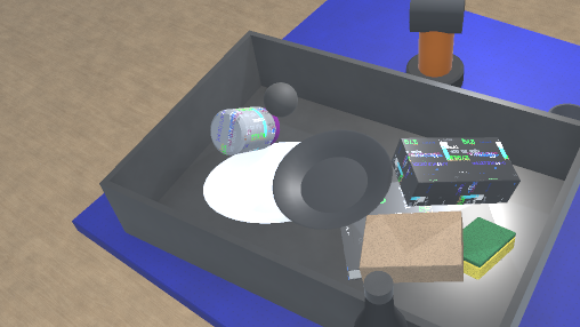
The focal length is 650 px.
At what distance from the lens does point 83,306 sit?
179.2cm

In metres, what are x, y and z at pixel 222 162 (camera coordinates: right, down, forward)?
(-0.113, -0.001, 1.089)

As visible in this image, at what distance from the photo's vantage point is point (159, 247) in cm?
101.6

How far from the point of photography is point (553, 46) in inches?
48.12

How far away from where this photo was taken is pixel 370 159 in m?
0.951

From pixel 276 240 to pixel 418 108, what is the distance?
31.8 centimetres

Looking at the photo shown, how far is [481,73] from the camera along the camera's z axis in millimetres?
1197

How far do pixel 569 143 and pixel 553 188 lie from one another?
3.22 inches

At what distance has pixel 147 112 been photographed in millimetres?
2319

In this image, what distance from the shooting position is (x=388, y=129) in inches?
44.32

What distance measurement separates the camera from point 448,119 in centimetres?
104.6

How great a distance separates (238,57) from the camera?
115.4 cm

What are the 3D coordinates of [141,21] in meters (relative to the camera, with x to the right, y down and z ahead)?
(-0.614, -0.585, 2.719)

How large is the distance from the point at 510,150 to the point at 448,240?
10.62 inches

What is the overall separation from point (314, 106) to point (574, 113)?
437mm

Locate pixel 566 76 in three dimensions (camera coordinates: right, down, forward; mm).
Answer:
(494, -156, 1163)

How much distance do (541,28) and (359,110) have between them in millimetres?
1490
